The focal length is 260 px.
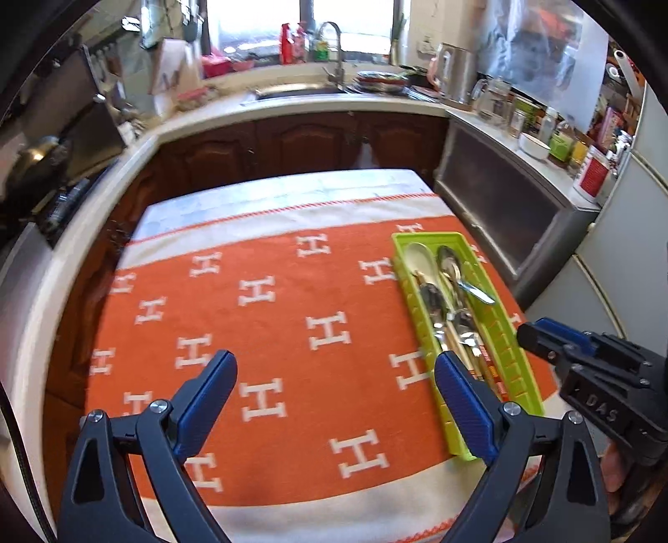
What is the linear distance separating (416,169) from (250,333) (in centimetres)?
99.6

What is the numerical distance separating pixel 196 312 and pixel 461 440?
0.35 m

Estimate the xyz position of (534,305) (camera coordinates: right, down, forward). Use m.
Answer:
(0.615, 0.068, 0.603)

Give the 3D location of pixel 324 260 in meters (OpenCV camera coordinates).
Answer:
(-0.012, -0.034, 0.378)

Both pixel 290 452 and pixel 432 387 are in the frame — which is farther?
pixel 432 387

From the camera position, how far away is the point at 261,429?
23.0 cm

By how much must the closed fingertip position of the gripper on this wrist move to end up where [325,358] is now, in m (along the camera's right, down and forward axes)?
(-0.008, 0.051, 0.154)

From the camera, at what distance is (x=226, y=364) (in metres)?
0.10

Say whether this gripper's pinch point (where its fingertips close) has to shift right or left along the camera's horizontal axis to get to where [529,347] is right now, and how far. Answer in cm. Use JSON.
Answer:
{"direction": "right", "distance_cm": 13.9}

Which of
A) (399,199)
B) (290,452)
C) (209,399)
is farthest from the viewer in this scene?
(399,199)

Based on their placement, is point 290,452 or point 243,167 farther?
point 243,167

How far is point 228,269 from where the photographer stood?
365mm

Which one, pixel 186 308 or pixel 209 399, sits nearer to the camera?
pixel 209 399

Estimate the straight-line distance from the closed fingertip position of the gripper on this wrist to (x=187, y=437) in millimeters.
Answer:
84

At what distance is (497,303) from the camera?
28.1 cm

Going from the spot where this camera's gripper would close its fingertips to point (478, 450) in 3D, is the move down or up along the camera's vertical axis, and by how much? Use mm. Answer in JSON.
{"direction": "down", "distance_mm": 22}

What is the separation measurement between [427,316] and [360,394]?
4.37 inches

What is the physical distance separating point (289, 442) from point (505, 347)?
0.906 ft

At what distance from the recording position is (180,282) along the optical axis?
348 millimetres

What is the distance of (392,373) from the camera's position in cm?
27.3

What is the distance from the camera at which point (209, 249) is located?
392mm

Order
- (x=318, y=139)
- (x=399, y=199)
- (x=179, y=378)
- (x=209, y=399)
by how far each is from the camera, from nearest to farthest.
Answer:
1. (x=209, y=399)
2. (x=179, y=378)
3. (x=399, y=199)
4. (x=318, y=139)

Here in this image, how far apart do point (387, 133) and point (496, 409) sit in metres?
0.99

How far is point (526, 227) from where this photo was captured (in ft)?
1.91

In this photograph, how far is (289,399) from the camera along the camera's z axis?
0.830 feet

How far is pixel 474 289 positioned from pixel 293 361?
0.846ft

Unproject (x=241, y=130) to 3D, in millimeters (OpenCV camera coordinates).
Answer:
(-303, -507, 704)
